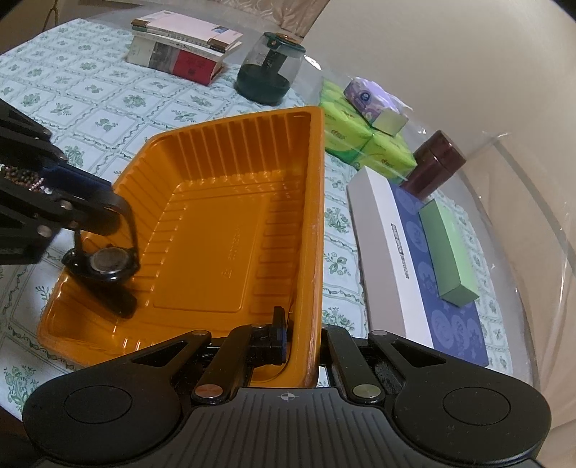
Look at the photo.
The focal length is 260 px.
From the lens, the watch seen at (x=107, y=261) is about 14.8 cm away.
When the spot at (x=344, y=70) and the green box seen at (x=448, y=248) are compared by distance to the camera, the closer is the green box seen at (x=448, y=248).
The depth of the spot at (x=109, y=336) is 17.2 cm.
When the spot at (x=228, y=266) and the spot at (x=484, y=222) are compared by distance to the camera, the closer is the spot at (x=228, y=266).
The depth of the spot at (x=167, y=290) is 20.2 cm.
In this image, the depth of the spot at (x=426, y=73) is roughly 99.4 cm.
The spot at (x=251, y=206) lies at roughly 23.4 cm from the camera.
